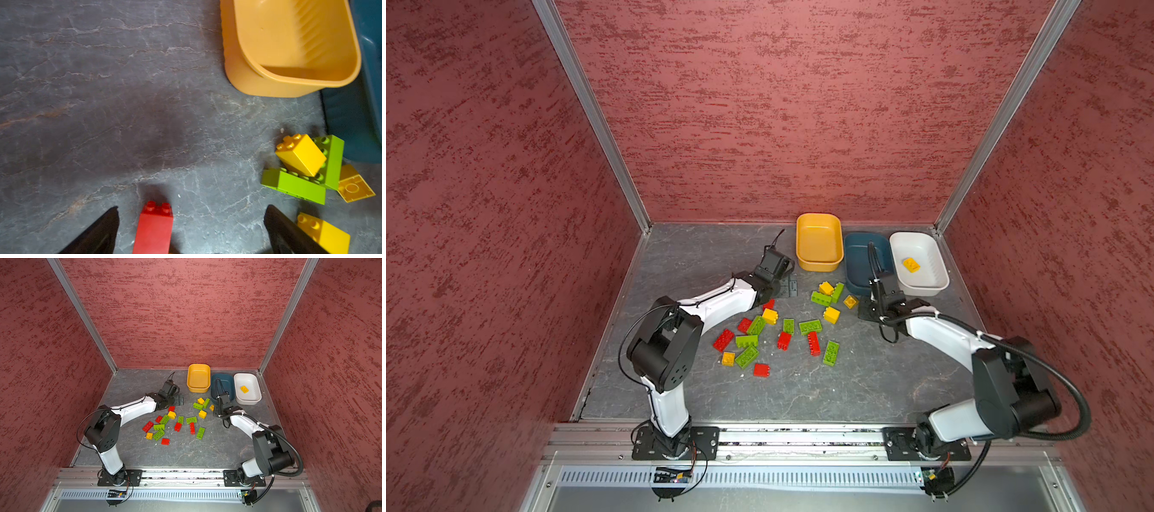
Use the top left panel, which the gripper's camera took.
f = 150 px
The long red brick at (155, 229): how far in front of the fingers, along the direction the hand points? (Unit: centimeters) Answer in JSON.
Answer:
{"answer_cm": 2.3}
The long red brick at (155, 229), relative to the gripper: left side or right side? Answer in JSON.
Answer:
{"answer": "left"}
